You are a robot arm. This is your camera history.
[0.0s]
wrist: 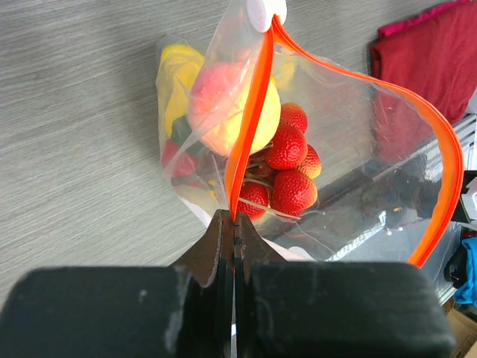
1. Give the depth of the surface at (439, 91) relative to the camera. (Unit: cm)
Around 52.9cm.
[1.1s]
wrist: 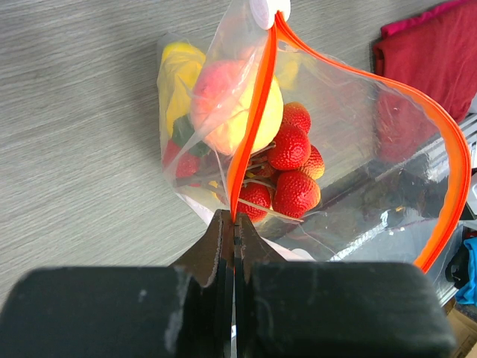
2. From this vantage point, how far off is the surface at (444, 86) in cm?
Around 52.2cm.
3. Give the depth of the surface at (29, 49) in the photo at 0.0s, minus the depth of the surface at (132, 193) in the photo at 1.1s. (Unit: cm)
-7.7cm.
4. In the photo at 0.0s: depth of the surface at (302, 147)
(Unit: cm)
Around 24.8cm.
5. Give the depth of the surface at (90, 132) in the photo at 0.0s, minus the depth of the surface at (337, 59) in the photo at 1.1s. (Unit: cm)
-12.7cm.
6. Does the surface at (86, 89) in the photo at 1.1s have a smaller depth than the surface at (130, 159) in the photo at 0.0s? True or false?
True.
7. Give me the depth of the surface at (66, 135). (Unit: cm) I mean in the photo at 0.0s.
Around 28.9cm.
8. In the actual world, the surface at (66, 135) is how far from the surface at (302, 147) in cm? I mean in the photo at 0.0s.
Around 23.1cm.
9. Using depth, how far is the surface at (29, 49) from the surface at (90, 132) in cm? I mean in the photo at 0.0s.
Around 8.6cm.
